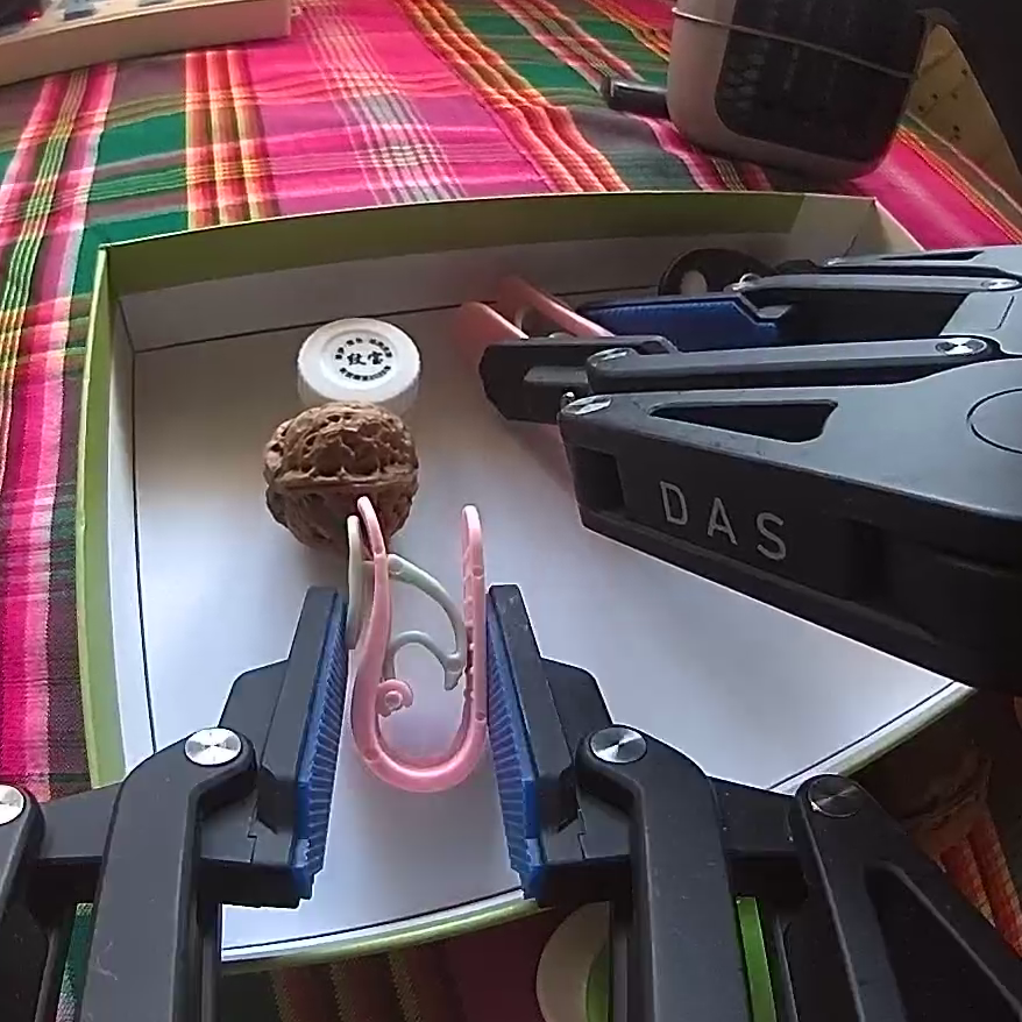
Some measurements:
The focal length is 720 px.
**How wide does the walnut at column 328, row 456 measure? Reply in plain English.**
The walnut at column 328, row 456 measures 0.028 m across.

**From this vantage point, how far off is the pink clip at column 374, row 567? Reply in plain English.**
From the viewpoint of this photo, the pink clip at column 374, row 567 is 0.119 m away.

